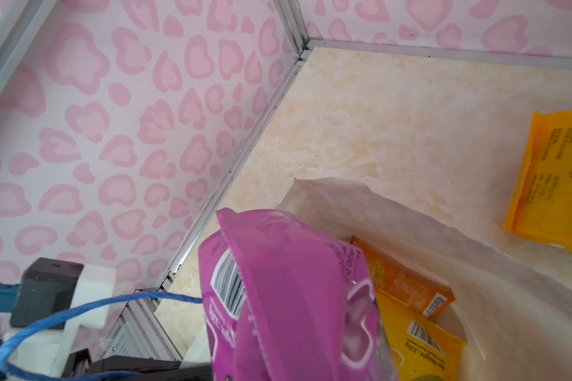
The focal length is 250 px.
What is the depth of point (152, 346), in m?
0.559
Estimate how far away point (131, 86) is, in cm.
44.8
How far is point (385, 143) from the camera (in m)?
0.440
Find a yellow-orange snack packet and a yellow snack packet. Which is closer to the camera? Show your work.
Yellow-orange snack packet: at (423, 295), depth ~ 29.9 cm
Yellow snack packet: at (425, 348), depth ~ 26.5 cm
Compare the depths: 26.5 < 29.9
Closer to the camera: yellow snack packet
